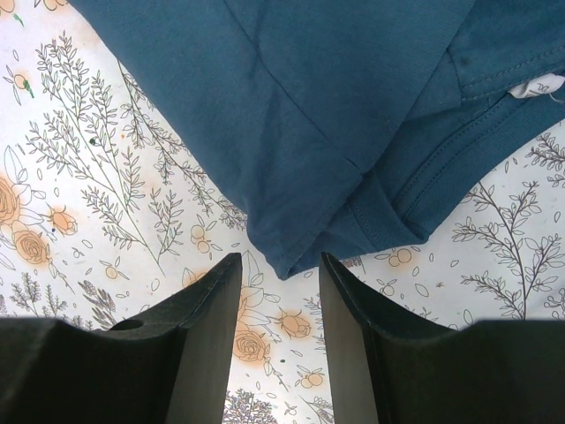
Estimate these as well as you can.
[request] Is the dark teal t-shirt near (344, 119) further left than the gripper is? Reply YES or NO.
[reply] NO
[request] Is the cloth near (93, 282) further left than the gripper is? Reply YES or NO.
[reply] YES
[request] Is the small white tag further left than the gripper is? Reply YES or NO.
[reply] NO
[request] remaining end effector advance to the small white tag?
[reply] Roughly 5.7cm
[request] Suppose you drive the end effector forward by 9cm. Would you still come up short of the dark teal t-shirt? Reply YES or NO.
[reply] NO
